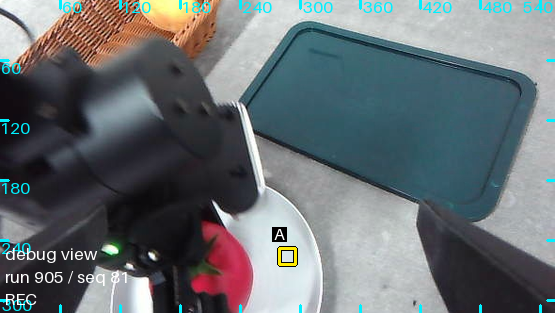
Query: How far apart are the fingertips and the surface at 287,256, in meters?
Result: 0.259
